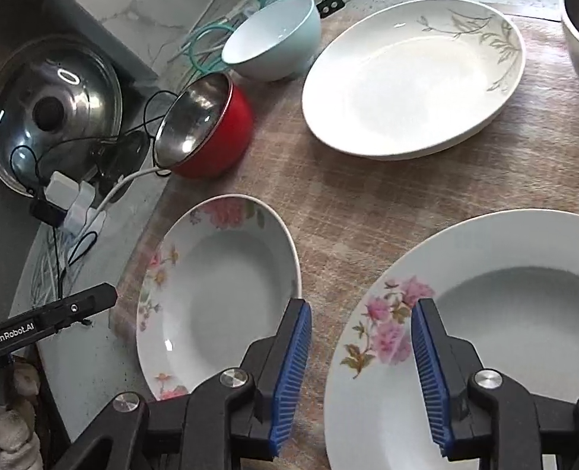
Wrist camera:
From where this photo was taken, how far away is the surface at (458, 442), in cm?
Around 6.1 centimeters
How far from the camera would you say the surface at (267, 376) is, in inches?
Around 3.3 inches
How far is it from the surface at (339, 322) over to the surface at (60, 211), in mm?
Around 528 millimeters
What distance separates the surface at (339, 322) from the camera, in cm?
Around 23.3 centimeters
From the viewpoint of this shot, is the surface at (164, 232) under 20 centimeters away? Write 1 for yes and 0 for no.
0
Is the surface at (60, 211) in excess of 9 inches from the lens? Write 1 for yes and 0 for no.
1
